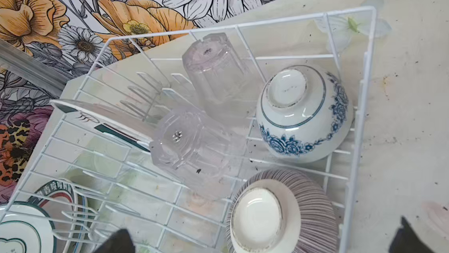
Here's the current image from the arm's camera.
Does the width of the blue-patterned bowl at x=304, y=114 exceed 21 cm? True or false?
False
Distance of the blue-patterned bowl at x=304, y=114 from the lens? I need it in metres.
Approximately 0.267 m.
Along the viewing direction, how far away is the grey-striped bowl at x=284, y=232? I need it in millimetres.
Its depth is about 219 mm.
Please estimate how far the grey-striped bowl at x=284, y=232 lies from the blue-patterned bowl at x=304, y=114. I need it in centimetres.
roughly 10.1 cm
